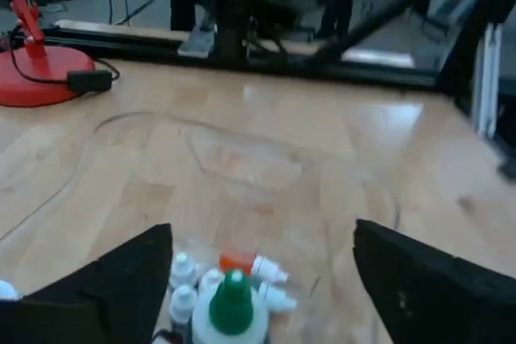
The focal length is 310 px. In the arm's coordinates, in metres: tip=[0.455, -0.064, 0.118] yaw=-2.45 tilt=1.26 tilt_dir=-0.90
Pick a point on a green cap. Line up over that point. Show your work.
Green cap: at (232, 298)
Going straight down, the gripper lands at: (240, 325)
Error right in the image: about -0.006 m
Error up in the image: about 0.007 m
Image right, in the arm's axes = (cos(yaw), sin(yaw)) = (cos(-2.45), sin(-2.45)) = (-0.770, -0.638)
Image up, in the arm's axes = (-sin(yaw), cos(yaw)) = (0.638, -0.770)
Move = error right * image right + error up * image up = -0.006 * (-0.770, -0.638) + 0.007 * (0.638, -0.770) = (0.009, -0.002) m
New position = tip + move = (0.455, -0.064) + (0.009, -0.002) = (0.464, -0.066) m
Distance to move = sqrt(0.009^2 + (-0.002)^2) = 0.009 m
Lined up before moving (within 0.02 m)? 0.009 < 0.02, so yes
